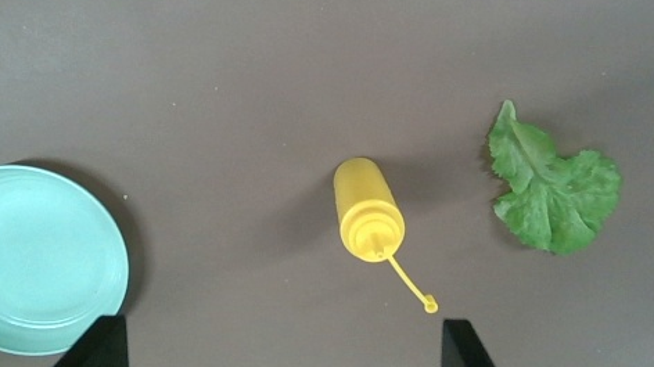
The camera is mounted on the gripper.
Operator: Is the list [the leaf, the yellow squeeze bottle located at column 372, row 223] already sorted by image x from largest to smallest, with x growing rightward? Answer in JSON.
Robot: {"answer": "yes"}
Operator: Going to the leaf and then back again, does the gripper move rightward first, in the camera's view? Answer in JSON.
Robot: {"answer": "yes"}
